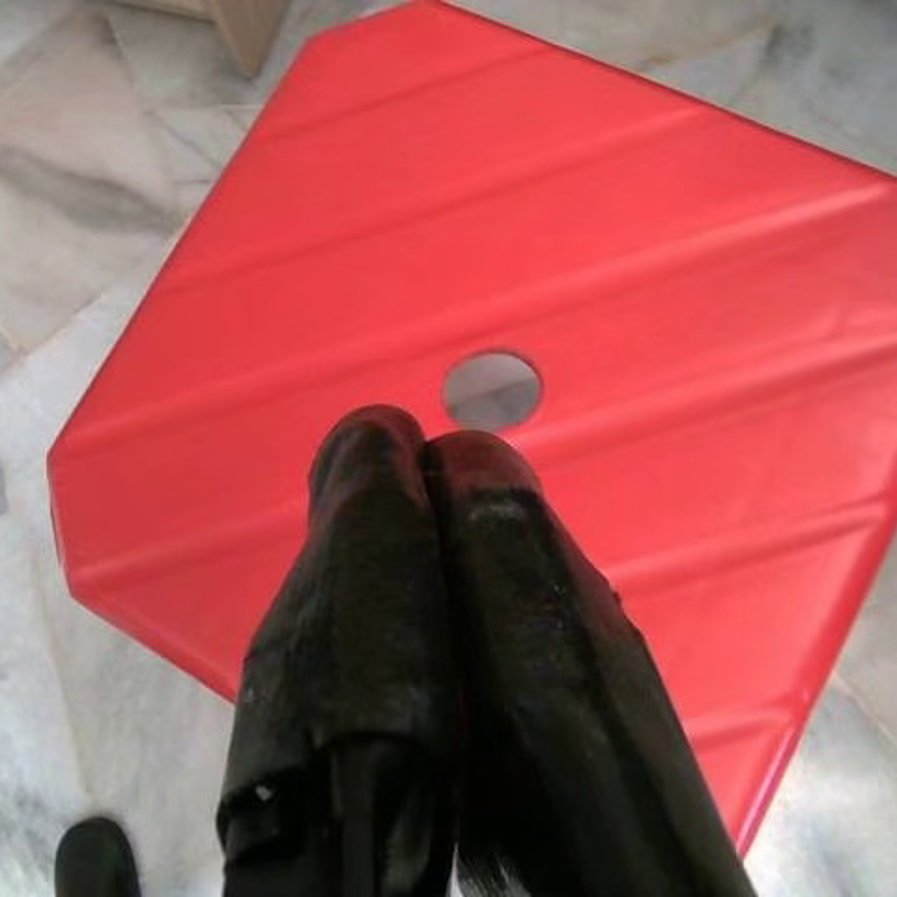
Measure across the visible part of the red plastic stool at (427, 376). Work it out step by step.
Physical span ~ 26.6 cm
Endpoints: (169, 259), (873, 578)
Span in the image = sqrt((873 - 169)**2 + (578 - 259)**2) = 773 px
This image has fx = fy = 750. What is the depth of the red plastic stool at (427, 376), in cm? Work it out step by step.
Distance from the camera = focal length * physical span / span in the image = 750 * 26.6 / 773 = 25.8 cm
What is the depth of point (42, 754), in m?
0.704
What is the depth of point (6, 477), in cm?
77.4
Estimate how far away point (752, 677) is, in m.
0.227
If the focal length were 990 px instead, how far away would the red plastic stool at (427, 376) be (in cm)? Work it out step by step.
Distance from the camera = focal length * physical span / span in the image = 990 * 26.6 / 773 = 34.1 cm
